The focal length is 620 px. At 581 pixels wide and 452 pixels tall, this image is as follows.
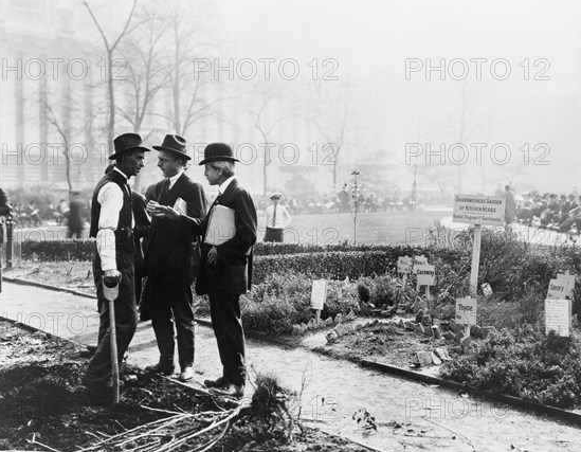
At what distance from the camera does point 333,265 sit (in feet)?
37.5

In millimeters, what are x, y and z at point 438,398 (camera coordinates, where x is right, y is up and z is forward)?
(1280, -1490, 5387)

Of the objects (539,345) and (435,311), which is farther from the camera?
(435,311)

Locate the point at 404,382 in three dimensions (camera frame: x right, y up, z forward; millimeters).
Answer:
(1077, -1476, 5878)

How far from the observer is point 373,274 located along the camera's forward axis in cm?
1139

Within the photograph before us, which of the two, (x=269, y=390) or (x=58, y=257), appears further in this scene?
(x=58, y=257)

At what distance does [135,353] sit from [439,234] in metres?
6.96

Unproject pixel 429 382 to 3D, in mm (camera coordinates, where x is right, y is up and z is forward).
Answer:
(1299, -1467, 5840)

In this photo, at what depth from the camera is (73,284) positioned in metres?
12.4

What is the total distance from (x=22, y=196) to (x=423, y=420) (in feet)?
91.2

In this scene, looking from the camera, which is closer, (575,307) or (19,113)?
(575,307)

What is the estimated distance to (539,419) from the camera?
4.88 m

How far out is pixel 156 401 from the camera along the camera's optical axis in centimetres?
472

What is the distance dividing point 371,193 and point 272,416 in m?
32.2

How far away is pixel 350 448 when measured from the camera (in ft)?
12.6

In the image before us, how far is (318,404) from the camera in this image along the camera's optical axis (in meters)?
5.14

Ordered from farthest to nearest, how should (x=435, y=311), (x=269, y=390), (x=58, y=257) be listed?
(x=58, y=257), (x=435, y=311), (x=269, y=390)

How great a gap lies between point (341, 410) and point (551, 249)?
19.4 feet

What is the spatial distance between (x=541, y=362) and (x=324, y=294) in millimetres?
2959

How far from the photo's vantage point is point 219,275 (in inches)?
212

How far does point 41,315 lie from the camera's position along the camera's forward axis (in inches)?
365

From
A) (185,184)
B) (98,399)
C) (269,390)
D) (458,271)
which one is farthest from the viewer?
(458,271)

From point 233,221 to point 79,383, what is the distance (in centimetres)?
185
